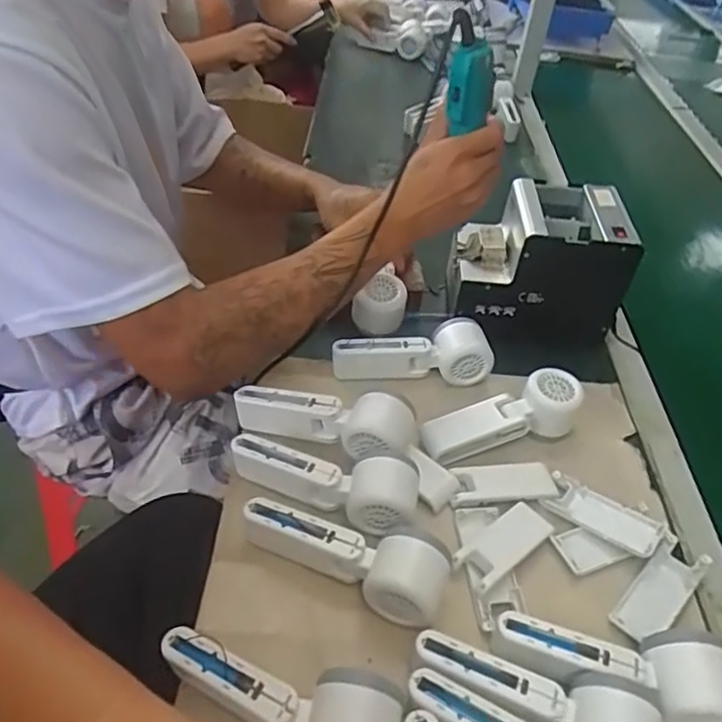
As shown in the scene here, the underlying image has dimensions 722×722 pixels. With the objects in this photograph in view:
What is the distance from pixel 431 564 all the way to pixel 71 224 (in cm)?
38.7

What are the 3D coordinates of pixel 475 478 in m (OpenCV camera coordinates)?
(0.108, 0.110, 0.584)

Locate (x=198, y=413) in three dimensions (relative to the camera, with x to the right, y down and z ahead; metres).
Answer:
(-0.212, 0.069, 0.810)

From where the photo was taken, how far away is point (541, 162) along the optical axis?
1.093 meters

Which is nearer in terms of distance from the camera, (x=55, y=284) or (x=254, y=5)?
(x=55, y=284)

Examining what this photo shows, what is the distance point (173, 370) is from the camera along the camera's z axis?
22.26 inches

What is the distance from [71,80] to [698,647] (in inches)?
24.63

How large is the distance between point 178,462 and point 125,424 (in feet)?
0.264

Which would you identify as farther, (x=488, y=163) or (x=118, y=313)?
(x=488, y=163)

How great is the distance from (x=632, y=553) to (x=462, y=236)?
385mm

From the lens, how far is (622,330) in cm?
74.4

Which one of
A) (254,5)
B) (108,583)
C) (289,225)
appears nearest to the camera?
(108,583)

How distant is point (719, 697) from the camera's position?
0.416m

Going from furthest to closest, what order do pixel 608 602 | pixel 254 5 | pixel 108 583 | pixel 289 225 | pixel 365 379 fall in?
pixel 254 5
pixel 289 225
pixel 365 379
pixel 108 583
pixel 608 602

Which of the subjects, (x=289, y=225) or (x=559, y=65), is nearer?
(x=289, y=225)

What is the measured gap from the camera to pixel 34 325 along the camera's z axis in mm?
551

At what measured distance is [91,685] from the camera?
260mm

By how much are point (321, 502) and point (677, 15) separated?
235.1 centimetres

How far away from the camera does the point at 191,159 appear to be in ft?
2.871

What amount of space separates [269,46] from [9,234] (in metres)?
0.949

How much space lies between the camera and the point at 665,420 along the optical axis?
64.8 cm

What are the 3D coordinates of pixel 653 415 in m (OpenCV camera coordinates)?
(0.309, 0.058, 0.656)

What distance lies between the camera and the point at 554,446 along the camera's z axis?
0.636 meters
